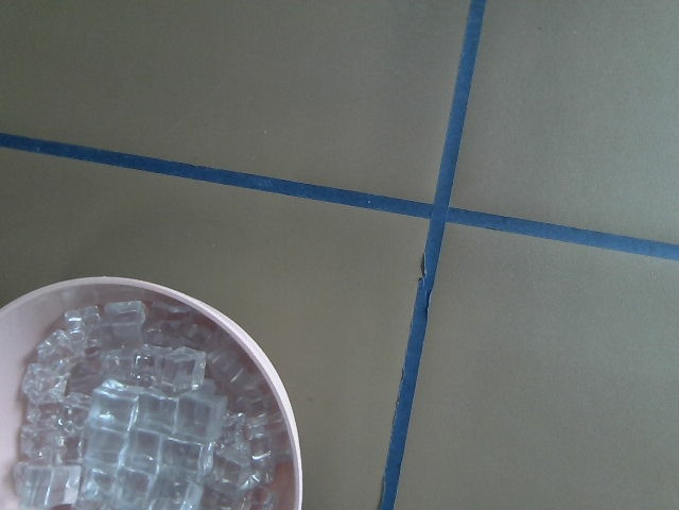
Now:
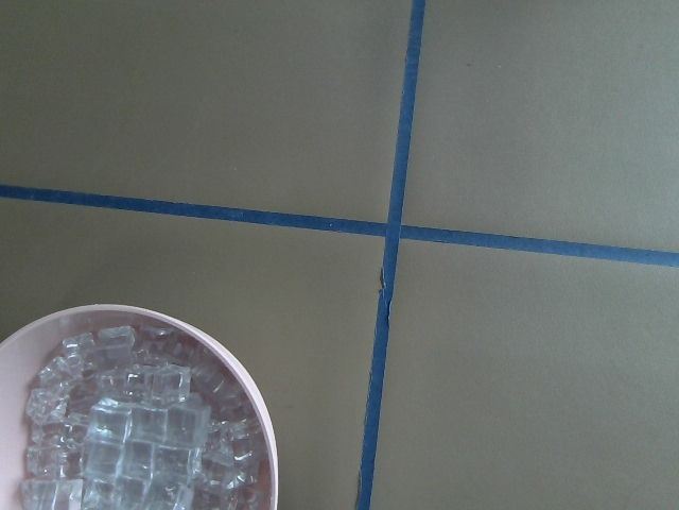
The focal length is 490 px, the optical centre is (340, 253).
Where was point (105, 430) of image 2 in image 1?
[108, 416]
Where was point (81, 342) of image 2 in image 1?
[85, 316]
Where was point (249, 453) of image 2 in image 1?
[268, 453]
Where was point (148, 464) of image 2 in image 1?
[154, 456]
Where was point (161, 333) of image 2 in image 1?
[176, 311]
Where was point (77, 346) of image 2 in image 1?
[81, 321]
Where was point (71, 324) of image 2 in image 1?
[75, 296]
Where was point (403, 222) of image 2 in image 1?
[451, 204]
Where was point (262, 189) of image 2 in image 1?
[294, 157]
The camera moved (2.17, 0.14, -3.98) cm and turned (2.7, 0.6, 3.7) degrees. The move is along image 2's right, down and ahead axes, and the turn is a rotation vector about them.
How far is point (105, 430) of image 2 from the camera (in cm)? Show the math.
In image 1: (108, 416)
Lens distortion: small
Without the rotation = (108, 416) rotated by (-2.7, -0.6, -3.7) degrees = (110, 458)
Parallax in y = 458 - 430 = 28 px
Pixels from centre = 458 - 253 = 205 px
Depth = (focal length · move down - pixels from centre · move ahead) / parallax = (490 · 0.14 - 205 · (-3.98)) / 28 = (68.6 - (-815.9)) / 28 = 884.5 / 28 = 31.6 cm
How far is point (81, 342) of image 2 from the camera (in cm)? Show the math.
In image 1: (85, 316)
Lens distortion: small
Without the rotation = (85, 316) rotated by (-2.7, -0.6, -3.7) degrees = (82, 357)
Parallax in y = 357 - 342 = 15 px
Pixels from centre = 357 - 253 = 104 px
Depth = (focal length · move down - pixels from centre · move ahead) / parallax = (490 · 0.14 - 104 · (-3.98)) / 15 = (68.6 - (-413.92)) / 15 = 482.52 / 15 = 32.2 cm
